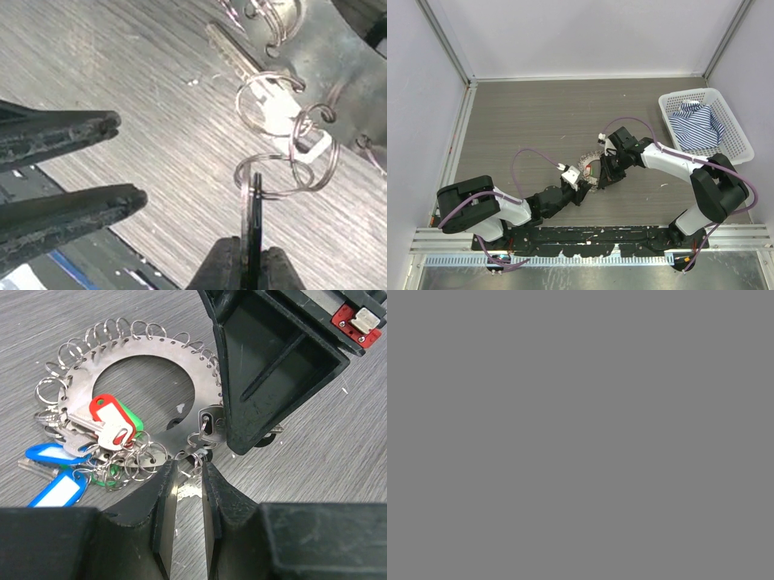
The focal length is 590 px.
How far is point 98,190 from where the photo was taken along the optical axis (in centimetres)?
15.6

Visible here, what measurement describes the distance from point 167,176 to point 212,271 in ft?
0.41

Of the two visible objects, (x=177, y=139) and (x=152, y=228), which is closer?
(x=177, y=139)

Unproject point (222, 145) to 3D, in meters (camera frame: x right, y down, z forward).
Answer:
(0.011, 0.000, 0.209)

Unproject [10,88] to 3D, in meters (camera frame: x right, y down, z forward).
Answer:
(-0.085, -0.026, 0.287)

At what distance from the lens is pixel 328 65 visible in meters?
0.16

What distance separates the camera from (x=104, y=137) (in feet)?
0.47

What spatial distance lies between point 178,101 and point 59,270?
0.584ft

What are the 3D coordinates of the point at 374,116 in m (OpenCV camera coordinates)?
(0.050, -0.008, 0.157)

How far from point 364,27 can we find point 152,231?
15.2cm

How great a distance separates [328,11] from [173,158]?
98mm

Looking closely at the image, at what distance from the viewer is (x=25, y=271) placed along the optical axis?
388mm

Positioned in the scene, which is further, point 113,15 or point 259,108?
point 113,15

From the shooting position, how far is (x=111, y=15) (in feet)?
0.70

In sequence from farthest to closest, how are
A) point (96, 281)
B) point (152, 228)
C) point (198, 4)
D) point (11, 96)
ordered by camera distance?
point (96, 281), point (11, 96), point (152, 228), point (198, 4)

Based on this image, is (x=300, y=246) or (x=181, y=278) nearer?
(x=300, y=246)

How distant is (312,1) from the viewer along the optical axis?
6.13 inches

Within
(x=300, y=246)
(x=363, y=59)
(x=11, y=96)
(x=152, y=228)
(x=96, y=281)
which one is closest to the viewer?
(x=363, y=59)

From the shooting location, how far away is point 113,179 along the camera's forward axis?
269mm

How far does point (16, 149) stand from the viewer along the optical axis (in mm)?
139

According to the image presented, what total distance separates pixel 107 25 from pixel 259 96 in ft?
0.22

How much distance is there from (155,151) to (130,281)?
0.328 feet

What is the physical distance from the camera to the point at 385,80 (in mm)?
150
